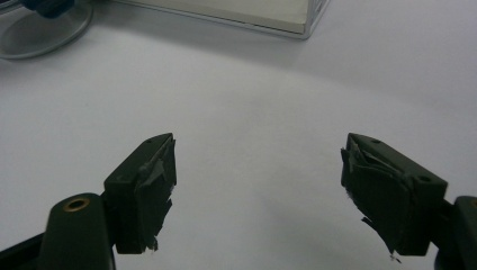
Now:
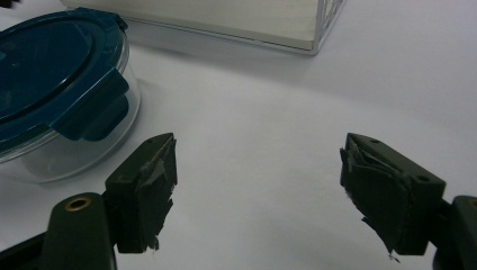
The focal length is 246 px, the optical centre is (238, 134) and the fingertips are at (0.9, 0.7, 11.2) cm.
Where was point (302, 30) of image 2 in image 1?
[293, 13]
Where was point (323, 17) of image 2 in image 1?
[315, 0]
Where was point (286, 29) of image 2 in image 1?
[277, 12]
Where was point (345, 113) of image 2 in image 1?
[339, 98]
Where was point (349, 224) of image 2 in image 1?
[348, 216]
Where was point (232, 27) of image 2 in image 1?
[222, 9]
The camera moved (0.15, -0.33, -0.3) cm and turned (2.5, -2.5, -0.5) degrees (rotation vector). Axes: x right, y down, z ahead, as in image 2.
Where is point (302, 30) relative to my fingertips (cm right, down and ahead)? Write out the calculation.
In image 1: (293, 13)
Lens distortion: small
Corrected for the turn = (293, 13) rotated by (-2.5, 2.5, 0.5) degrees = (304, 25)
Parallax in y = 25 − 30 = -5 px, too small to triangulate
Depth by eye ≈ 23.2 cm
Right of the camera = (x − centre x) × depth / focal length = (302 − 238) × 23.2 / 246 = 6.0 cm
Down from the camera = (y − centre y) × depth / focal length = (30 − 134) × 23.2 / 246 = -9.8 cm
Offset = (right, down, depth) − fingertips = (6.0, -9.8, 23.2) − (0.9, 0.7, 11.2) = (5.1, -10.5, 12.0) cm
If I closed now, would that point be between the fingertips? no
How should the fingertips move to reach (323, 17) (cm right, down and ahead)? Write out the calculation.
In image 1: (315, 0)
Lens distortion: small
Corrected for the turn = (315, 0) rotated by (-2.5, 2.5, 0.5) degrees = (326, 12)
Parallax in y = 12 − 17 = -5 px, too small to triangulate
Depth by eye ≈ 21.4 cm
Right of the camera ≈ 7.5 cm
Down from the camera ≈ -10.3 cm
Offset = (right, down, depth) − fingertips = (7.5, -10.3, 21.4) − (0.9, 0.7, 11.2) = (6.6, -11.0, 10.2) cm
If I closed now, would that point be between the fingertips? no
